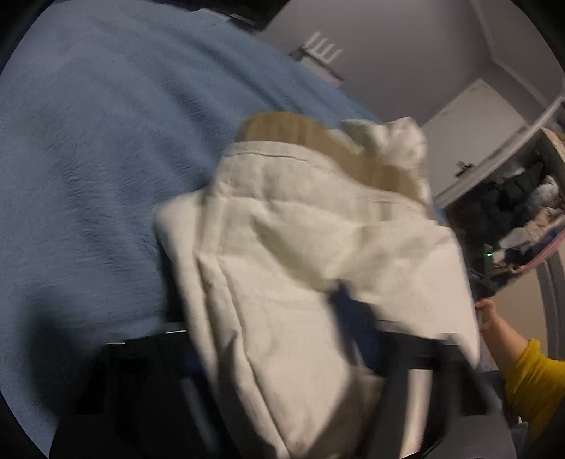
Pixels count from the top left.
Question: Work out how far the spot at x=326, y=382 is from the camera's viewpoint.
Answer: 0.079 m

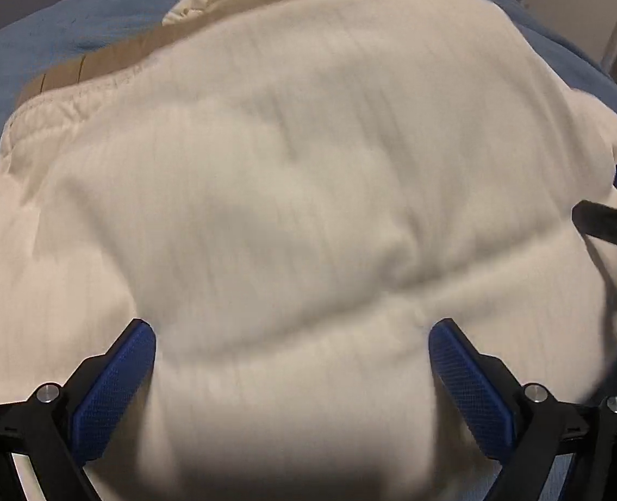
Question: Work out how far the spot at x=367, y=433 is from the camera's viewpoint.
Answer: 0.102 m

